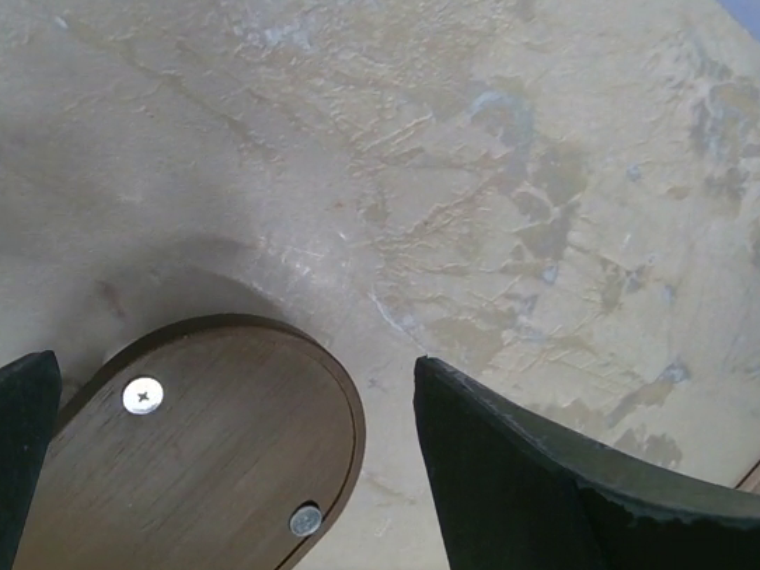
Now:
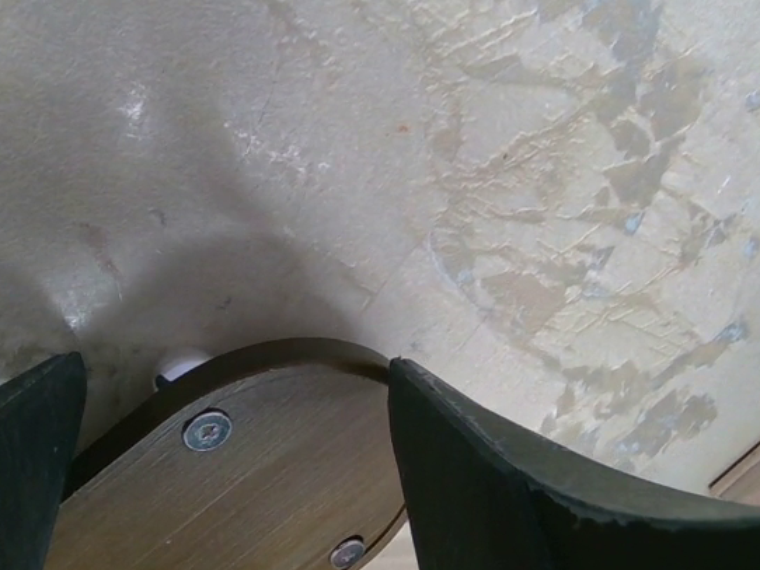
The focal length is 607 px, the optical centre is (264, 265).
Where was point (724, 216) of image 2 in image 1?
[634, 267]
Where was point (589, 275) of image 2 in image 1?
[520, 320]
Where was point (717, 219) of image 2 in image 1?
[628, 270]
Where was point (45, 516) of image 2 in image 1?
on the gripper
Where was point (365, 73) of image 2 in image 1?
[304, 166]
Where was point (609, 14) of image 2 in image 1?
[491, 114]
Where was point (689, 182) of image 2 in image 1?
[592, 239]
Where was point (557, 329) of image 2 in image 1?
[501, 369]
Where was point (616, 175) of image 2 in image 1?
[525, 235]
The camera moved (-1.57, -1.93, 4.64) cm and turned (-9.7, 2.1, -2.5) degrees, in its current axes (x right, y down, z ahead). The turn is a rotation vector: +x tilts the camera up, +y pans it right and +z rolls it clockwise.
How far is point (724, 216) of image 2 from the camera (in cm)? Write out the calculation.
Same point in image 1: (634, 267)
Lens distortion: small
Corrected for the turn = (634, 267) rotated by (9.7, -2.1, 2.5) degrees = (610, 180)
Disparity in x = 610 - 724 = -114 px
Pixels from centre = 610 - 264 = 346 px
Depth = (focal length * move right - pixels from centre * move ahead) / disparity = (607 * (-1.57) - 346 * 4.64) / (-114) = (-952.99 - 1605.44) / (-114) = -2558.43 / (-114) = 22.4 cm
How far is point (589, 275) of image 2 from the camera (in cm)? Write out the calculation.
Same point in image 1: (520, 320)
Lens distortion: small
Corrected for the turn = (520, 320) rotated by (9.7, -2.1, 2.5) degrees = (493, 227)
Disparity in x = 493 - 589 = -96 px
Pixels from centre = 493 - 264 = 229 px
Depth = (focal length * move right - pixels from centre * move ahead) / disparity = (607 * (-1.57) - 229 * 4.64) / (-96) = (-952.99 - 1062.56) / (-96) = -2015.55 / (-96) = 21.0 cm
